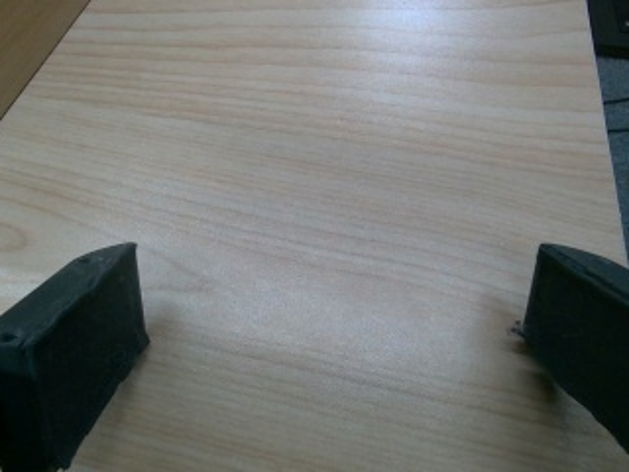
<question>How far away from the viewer does the point at (77, 358) sit? Report lengths in millimeters. Format: JSON</question>
<answer>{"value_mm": 63}</answer>
<question>What depth does the camera see the point at (441, 189) at? Report lengths in millimeters. Format: JSON</question>
<answer>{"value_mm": 120}</answer>
<question>What's the depth to the point at (107, 378)? Report lengths in millimeters. Format: JSON</question>
<answer>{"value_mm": 71}</answer>
<question>For this image, determine the depth of the point at (429, 225). Report lengths in millimeters. Format: JSON</question>
<answer>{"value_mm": 114}</answer>
